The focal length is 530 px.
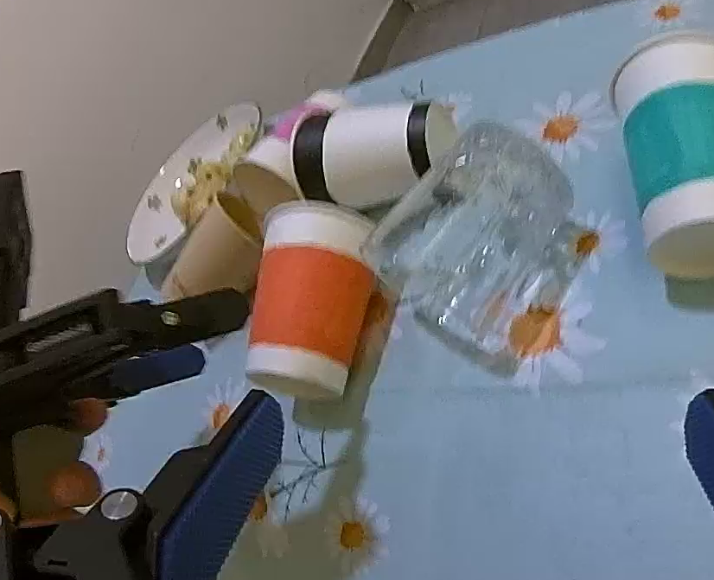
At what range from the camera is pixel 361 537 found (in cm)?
24.5

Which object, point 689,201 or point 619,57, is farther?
point 619,57

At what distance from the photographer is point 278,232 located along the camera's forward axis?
0.975ft

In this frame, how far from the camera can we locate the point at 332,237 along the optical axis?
28.4cm

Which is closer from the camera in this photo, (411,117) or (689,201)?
(689,201)

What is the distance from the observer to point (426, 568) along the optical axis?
8.48 inches

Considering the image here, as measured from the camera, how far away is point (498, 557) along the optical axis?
0.652ft

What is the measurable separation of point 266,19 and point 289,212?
1023 mm

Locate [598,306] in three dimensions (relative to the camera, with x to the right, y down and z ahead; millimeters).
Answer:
(111, 9, 228)

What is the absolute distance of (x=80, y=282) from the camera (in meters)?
0.771

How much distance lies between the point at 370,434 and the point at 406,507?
0.047m

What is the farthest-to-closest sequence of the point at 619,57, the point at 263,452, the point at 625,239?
the point at 619,57
the point at 625,239
the point at 263,452

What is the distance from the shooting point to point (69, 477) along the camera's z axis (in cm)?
21.1

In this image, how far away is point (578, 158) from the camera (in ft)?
0.919

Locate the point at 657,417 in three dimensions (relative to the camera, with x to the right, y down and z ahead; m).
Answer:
(0.119, 0.055, 0.185)

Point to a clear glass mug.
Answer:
(485, 241)

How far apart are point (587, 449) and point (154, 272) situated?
47.7cm

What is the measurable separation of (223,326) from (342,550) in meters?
0.124

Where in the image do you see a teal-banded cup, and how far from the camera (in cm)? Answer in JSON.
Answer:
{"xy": [698, 160], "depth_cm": 16.7}
